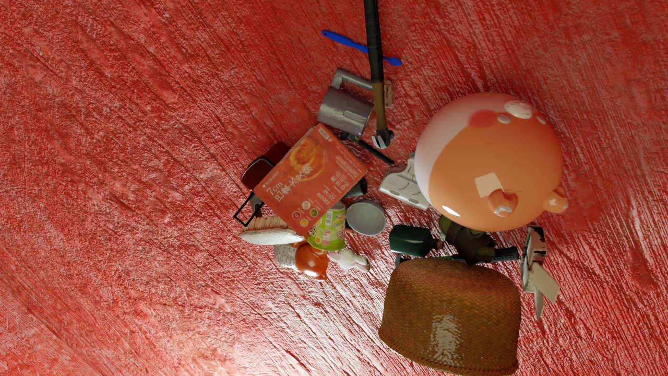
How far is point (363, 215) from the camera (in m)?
1.21
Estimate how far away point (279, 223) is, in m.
1.29
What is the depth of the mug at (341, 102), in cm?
105.0
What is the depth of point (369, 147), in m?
1.12
